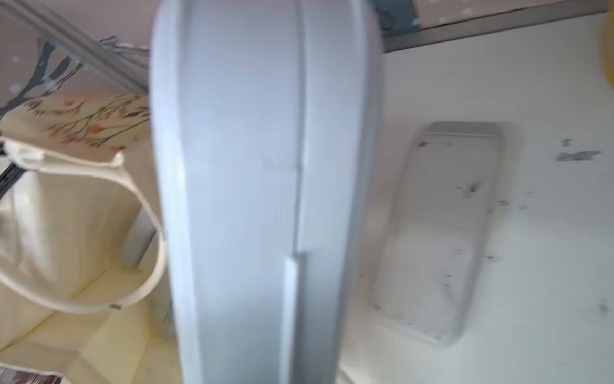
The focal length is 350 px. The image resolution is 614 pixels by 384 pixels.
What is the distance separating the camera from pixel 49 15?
2.121 feet

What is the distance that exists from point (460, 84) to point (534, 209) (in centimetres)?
16.0

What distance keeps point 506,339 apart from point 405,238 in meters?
0.119

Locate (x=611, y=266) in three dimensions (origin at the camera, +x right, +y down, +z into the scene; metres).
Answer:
(0.249, 0.059, 0.330)

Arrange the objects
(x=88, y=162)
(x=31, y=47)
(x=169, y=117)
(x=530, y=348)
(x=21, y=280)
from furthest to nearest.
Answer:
(x=31, y=47)
(x=530, y=348)
(x=21, y=280)
(x=88, y=162)
(x=169, y=117)

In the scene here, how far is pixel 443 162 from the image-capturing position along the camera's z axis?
395 millimetres

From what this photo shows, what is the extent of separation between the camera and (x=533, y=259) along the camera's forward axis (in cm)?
35.5

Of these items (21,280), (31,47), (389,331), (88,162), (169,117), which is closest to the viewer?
(169,117)

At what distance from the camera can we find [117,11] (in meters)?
0.623

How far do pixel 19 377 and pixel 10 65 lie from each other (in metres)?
0.590

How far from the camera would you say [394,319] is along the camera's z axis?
0.363 metres

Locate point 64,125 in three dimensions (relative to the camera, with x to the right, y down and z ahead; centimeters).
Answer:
(-19.8, -5.1, 26.6)

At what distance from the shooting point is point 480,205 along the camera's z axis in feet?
1.190

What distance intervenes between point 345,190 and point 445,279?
0.340 meters

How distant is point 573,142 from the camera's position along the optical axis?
0.375 m

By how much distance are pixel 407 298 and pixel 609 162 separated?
0.206m

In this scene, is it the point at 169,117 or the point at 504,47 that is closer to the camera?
the point at 169,117

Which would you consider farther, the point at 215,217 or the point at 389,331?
the point at 389,331

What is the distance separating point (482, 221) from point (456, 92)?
16.2cm

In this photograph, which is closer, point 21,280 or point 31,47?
point 21,280

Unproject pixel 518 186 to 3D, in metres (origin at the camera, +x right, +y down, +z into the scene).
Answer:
(0.203, -0.003, 0.382)

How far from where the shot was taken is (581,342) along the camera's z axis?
12.67 inches

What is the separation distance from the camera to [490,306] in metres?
0.357
